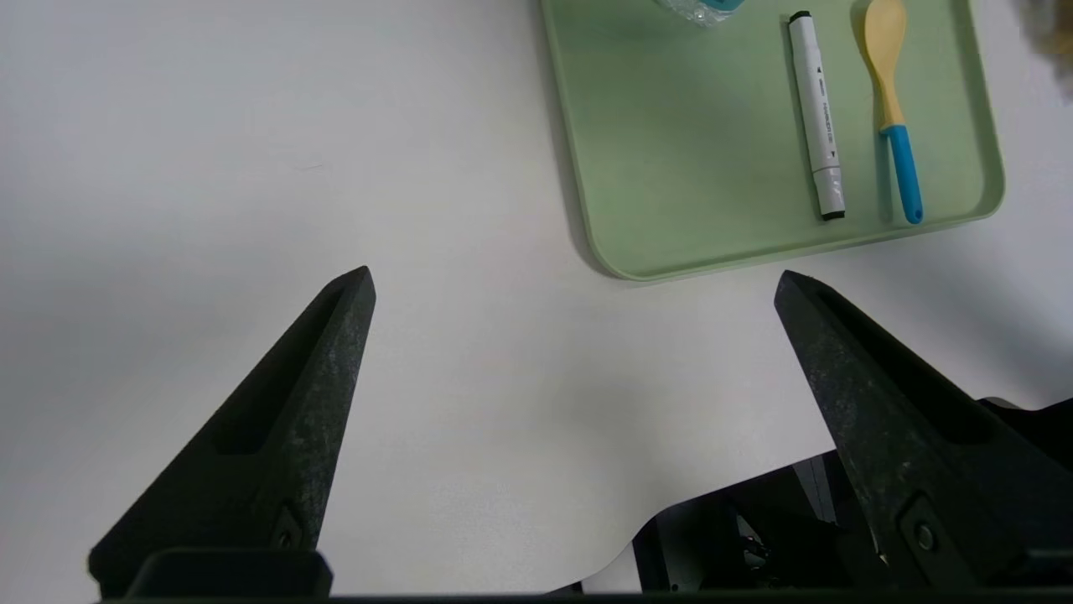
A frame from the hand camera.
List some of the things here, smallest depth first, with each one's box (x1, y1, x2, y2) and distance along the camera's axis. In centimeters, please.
1. green tray: [544, 0, 1004, 280]; 36.1 cm
2. white marker pen: [789, 11, 845, 221]; 38.0 cm

